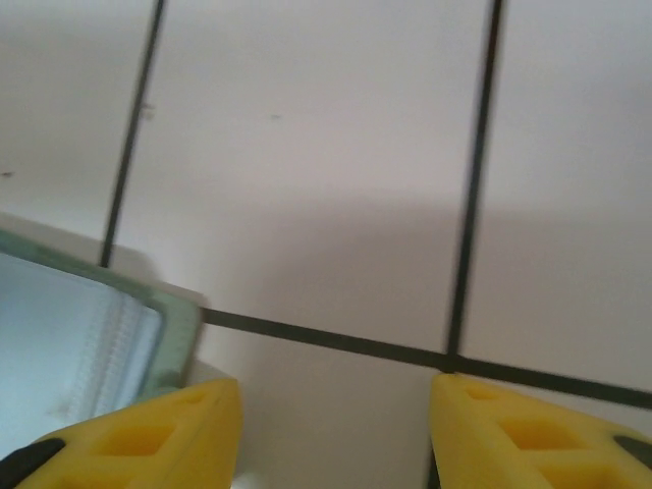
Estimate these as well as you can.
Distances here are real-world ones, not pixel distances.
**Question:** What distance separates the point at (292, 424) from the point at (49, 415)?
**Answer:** Approximately 7.2cm

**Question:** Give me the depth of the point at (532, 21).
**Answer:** Approximately 10.2cm

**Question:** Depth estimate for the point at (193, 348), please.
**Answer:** Approximately 10.9cm

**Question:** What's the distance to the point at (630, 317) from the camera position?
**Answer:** Approximately 9.0cm

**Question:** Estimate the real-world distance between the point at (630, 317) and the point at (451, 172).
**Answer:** Approximately 5.2cm

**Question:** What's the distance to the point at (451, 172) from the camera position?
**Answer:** Approximately 10.2cm

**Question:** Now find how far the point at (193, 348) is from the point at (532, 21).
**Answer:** Approximately 12.4cm

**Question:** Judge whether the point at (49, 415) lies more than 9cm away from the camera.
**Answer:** Yes

